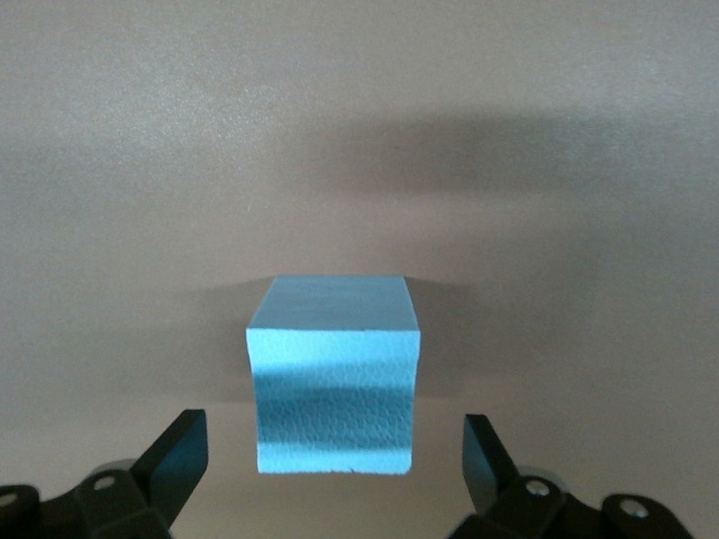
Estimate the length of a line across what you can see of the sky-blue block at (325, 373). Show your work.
Physical size ≈ 5.5 cm
Opposite edges: (251, 373), (414, 375)
Size in pixels = √((414 − 251)² + (375 − 373)²) = 163 px
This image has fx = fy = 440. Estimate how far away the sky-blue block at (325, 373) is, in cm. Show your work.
Depth = focal length × physical size / size in pixels = 440 × 5.5 / 163 = 14.8 cm
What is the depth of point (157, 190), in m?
0.19
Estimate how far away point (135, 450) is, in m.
0.23
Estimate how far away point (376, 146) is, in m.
0.19
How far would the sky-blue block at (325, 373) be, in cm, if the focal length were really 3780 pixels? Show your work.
Depth = focal length × physical size / size in pixels = 3780 × 5.5 / 163 = 127.5 cm
